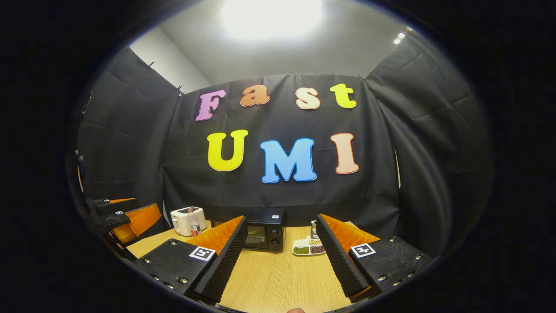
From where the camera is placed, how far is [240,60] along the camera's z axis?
1874 mm

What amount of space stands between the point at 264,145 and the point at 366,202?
79.6cm

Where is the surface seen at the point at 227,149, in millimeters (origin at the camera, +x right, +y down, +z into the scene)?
(-339, -74, 865)

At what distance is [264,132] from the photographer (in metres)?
0.87

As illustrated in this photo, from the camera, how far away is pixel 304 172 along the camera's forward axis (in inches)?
31.65

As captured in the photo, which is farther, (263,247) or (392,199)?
(392,199)

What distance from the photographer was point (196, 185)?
2.724 feet

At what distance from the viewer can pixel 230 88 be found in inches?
39.20

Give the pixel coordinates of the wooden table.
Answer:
[282,278]

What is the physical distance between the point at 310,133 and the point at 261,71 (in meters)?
2.30

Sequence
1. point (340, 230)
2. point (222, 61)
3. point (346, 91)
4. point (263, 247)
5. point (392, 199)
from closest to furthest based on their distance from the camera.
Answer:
point (340, 230) < point (263, 247) < point (392, 199) < point (346, 91) < point (222, 61)

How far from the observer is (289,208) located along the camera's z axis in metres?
0.78

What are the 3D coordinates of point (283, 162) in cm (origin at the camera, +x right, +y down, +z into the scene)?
(2.6, 2.1, 82.3)

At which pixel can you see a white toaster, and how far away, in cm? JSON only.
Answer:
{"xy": [183, 219], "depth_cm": 52.2}

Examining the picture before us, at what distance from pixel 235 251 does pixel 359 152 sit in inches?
36.17

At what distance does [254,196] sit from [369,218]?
30.87 inches

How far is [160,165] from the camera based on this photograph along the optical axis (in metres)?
0.81

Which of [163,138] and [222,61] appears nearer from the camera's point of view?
[163,138]

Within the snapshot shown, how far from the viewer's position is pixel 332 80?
974mm

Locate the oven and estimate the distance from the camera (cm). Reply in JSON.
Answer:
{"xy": [264, 234], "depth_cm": 48.7}
